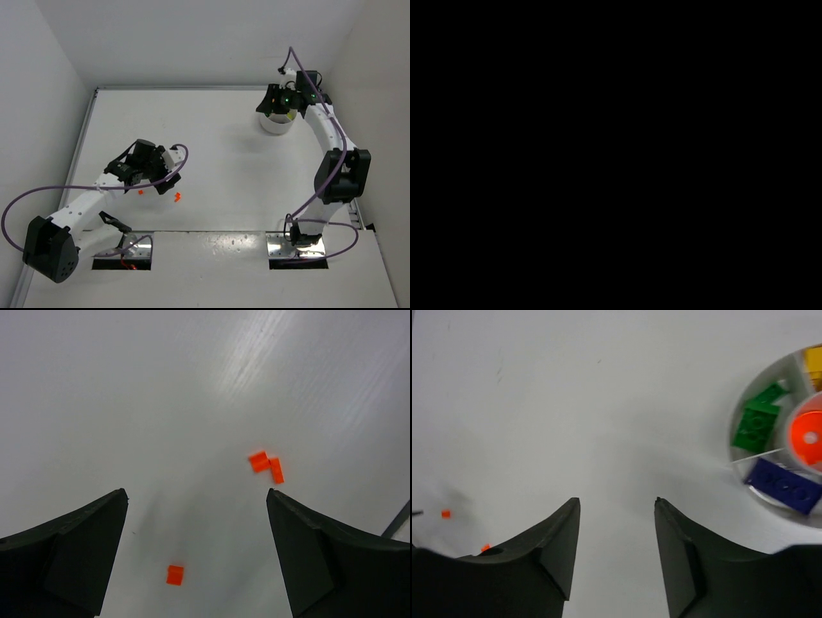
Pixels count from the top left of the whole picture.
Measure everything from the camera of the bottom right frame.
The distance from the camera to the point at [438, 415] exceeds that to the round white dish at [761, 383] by 33.8 centimeters.
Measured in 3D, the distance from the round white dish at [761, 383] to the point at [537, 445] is 34.9 centimeters.
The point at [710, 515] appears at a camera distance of 31.7 centimeters.
